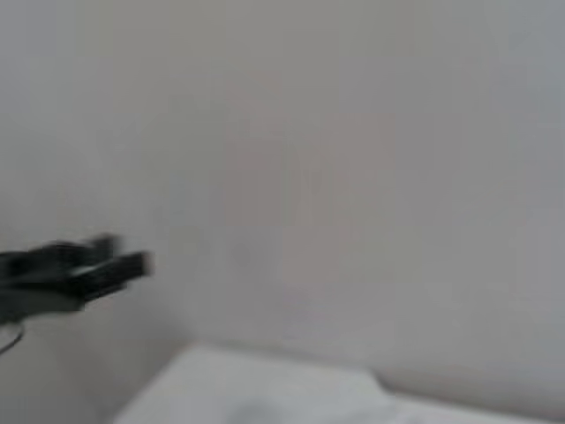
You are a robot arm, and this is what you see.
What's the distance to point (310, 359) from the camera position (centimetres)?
63.6 cm.

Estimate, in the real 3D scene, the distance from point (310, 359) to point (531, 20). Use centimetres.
It's about 44.2 cm.

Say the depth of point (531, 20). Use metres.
The depth is 0.325 m.

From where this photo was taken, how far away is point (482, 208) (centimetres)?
40.0 cm.

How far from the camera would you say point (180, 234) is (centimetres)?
Point (180, 234) sits about 64.0 cm away.

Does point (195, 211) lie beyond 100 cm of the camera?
no

